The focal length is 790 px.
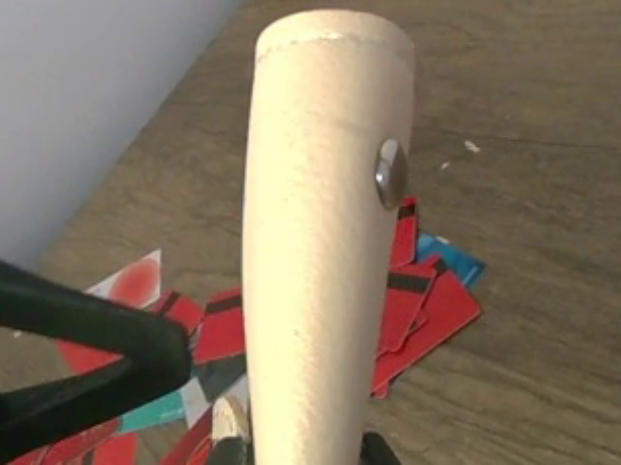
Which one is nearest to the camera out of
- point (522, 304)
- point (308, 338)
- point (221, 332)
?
point (308, 338)

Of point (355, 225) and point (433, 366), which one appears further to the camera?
point (433, 366)

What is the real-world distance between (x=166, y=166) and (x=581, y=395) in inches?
17.26

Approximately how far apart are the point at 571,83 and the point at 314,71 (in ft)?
1.441

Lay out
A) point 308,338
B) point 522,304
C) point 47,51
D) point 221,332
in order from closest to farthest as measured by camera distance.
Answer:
point 308,338
point 522,304
point 221,332
point 47,51

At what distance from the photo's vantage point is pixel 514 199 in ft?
1.484

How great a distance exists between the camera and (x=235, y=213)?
1.959 feet

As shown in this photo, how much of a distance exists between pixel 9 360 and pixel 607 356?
0.484 meters

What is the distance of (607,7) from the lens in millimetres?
502

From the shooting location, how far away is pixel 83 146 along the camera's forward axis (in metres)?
0.800

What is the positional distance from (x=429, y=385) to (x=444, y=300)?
0.049 m

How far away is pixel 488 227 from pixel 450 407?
0.358ft

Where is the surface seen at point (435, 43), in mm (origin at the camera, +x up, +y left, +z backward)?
(140, -92, -580)

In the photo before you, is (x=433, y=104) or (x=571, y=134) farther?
(x=433, y=104)

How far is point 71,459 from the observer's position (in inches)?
21.05

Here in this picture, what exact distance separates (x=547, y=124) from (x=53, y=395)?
0.362 m

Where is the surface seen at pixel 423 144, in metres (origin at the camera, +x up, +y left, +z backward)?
(0.058, -0.075, -0.523)

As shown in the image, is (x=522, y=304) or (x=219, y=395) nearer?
(x=522, y=304)

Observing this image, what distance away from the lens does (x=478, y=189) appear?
0.472 m

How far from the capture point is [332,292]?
75 millimetres

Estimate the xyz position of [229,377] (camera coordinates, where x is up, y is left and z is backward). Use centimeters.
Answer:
(-9.0, 5.1, -49.4)

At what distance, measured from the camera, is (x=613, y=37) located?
0.483m

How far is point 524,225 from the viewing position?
437 mm
